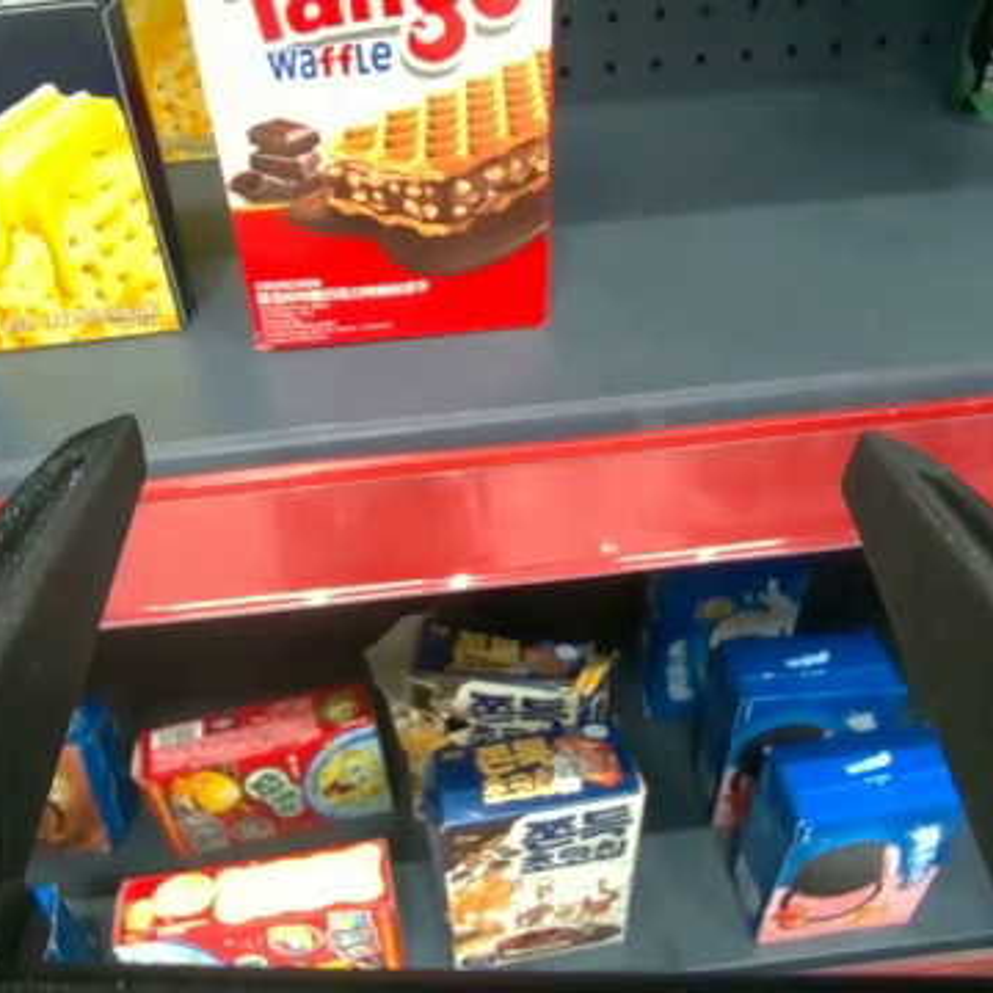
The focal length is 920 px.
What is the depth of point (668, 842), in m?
0.57
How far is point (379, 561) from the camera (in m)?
0.26
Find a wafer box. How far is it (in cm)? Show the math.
Position in the image: (387, 153)
Edge pixels: (222, 175), (553, 175)
Size in pixels = 553 - 222 = 331 px
Physical size ≈ 9.6 cm
Distance from the camera = focal length * physical size / size in pixels = 920 * 9.6 / 331 = 26.7 cm
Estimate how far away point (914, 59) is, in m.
0.49
